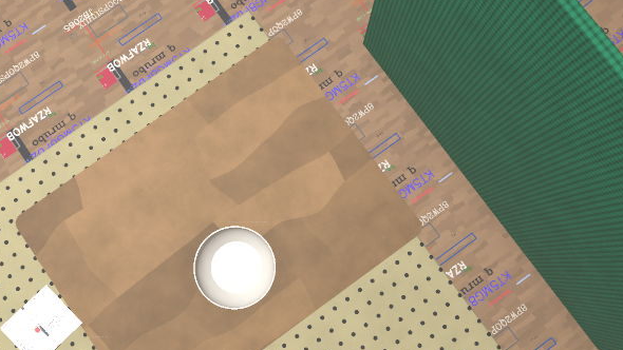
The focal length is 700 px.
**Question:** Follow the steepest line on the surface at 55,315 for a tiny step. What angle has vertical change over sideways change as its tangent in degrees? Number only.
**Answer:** 8

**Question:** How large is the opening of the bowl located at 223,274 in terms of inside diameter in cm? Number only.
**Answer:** 11

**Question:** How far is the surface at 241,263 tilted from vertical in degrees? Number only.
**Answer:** 90

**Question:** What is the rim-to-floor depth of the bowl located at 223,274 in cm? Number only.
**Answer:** 3

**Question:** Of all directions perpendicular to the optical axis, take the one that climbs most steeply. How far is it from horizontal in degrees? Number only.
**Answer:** 8

